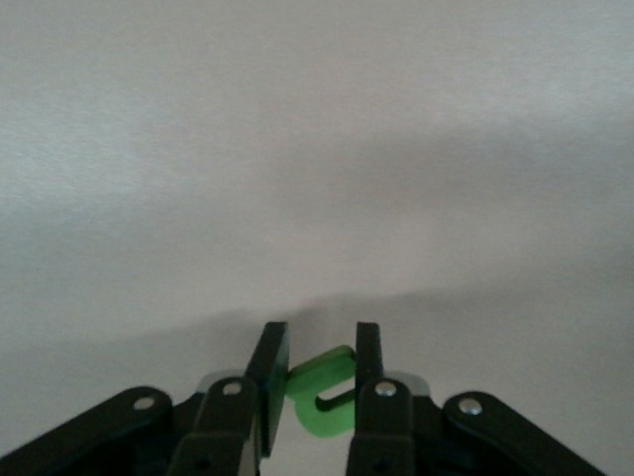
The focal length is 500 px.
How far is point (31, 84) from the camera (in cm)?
18.4
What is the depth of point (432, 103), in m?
0.194
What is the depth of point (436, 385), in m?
0.197
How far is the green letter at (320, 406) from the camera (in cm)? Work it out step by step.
Real size ≈ 2.5 cm
Edge pixels: (320, 355), (320, 438)
Size in the image = 438 − 355 = 83 px
Distance = focal length × real size / size in the image = 500 × 2.5 / 83 = 15.1 cm
